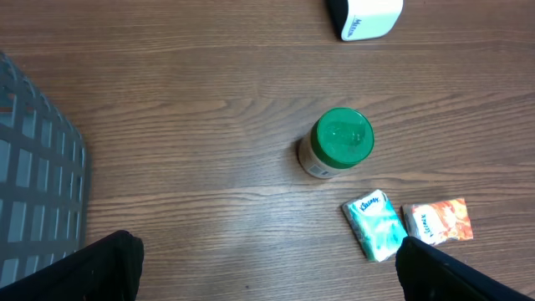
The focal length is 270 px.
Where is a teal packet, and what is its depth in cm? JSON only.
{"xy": [376, 224], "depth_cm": 32.5}
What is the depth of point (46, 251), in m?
0.221
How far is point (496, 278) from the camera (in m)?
0.356
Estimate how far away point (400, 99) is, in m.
0.415
